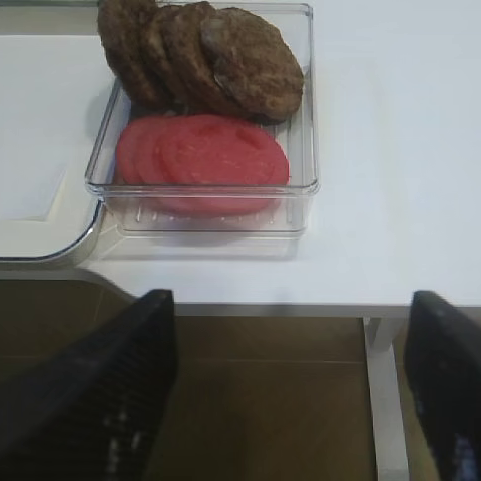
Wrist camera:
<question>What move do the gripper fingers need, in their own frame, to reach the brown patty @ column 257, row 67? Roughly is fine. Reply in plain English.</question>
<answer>The brown patty @ column 257, row 67 is 1 inch to the left, 2 inches up and 10 inches forward.</answer>
